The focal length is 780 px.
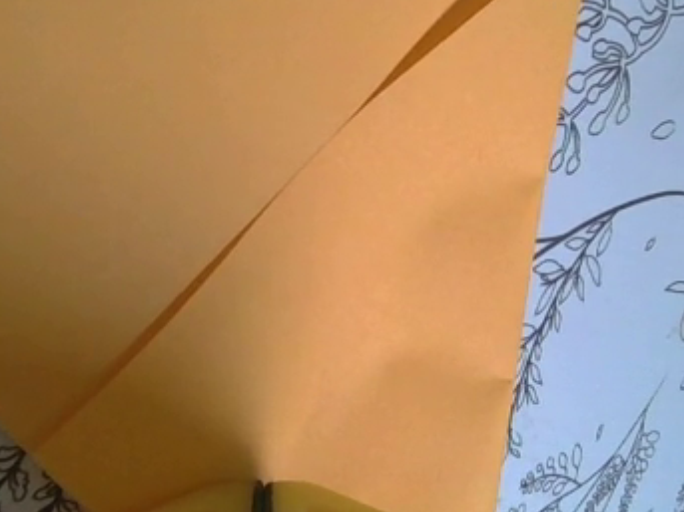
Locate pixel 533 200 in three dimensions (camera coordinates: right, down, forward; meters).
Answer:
(0.027, -0.008, 0.116)

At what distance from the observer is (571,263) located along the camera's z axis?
128mm

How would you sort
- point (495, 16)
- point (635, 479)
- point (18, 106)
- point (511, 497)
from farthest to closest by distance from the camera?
point (635, 479)
point (511, 497)
point (495, 16)
point (18, 106)

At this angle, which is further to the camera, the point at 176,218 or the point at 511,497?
the point at 511,497

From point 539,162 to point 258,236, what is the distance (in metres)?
0.049

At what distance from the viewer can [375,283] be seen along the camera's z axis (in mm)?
99

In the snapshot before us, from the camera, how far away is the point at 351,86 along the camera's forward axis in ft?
0.295

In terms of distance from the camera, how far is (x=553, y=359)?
0.428 feet

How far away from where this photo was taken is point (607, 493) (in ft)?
0.498

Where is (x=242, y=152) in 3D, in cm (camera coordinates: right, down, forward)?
(-1.1, -1.1, 8.2)

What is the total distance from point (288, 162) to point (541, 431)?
72mm

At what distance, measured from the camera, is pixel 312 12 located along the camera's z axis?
84 mm

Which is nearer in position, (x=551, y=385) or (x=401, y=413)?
(x=401, y=413)

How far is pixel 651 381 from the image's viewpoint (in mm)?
153

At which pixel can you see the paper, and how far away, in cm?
[196, 96], 7.7 cm

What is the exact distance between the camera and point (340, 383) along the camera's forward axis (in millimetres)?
98

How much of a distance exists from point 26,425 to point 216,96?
0.038 metres

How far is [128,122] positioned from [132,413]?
0.099 feet
